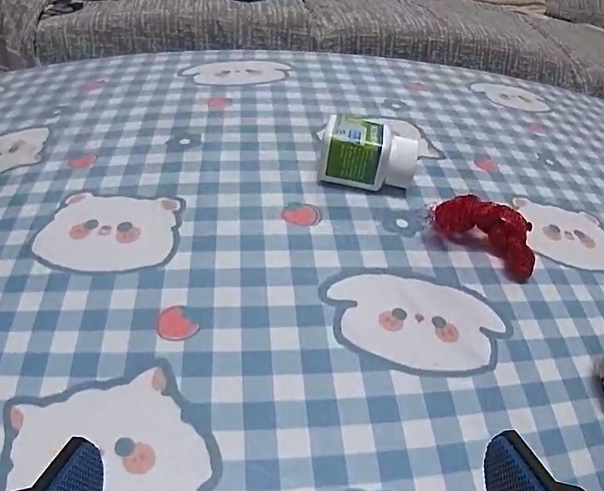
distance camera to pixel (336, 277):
28.1 cm.
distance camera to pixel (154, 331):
24.2 cm.
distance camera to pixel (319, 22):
94.6 cm.
